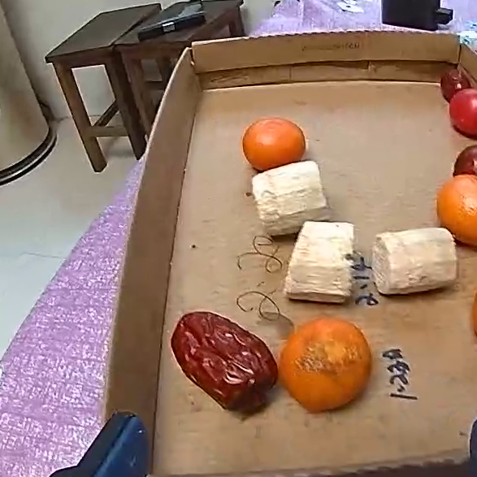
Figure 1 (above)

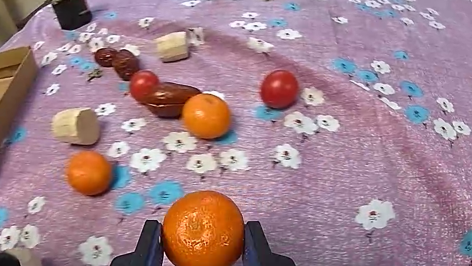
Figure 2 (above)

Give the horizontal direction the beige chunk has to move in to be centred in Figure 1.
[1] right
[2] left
[2] left
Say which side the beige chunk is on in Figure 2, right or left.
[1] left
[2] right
[1] left
